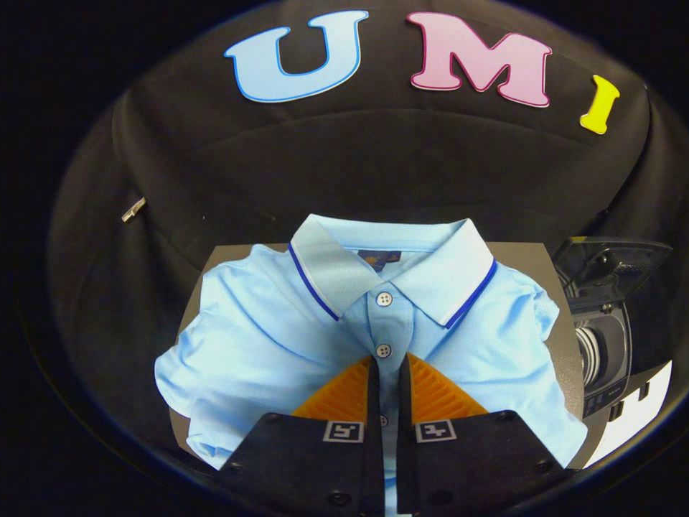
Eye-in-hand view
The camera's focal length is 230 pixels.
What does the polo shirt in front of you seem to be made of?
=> Fabric
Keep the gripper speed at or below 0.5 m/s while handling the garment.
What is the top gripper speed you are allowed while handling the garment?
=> My gripper speed may be at most 0.5 m/s.
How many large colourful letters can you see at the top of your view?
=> Three
Seen from the camera, which is farther off, the surface at (x=425, y=161) or the blue shirt at (x=263, y=337)?
=> the surface at (x=425, y=161)
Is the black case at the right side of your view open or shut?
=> Open
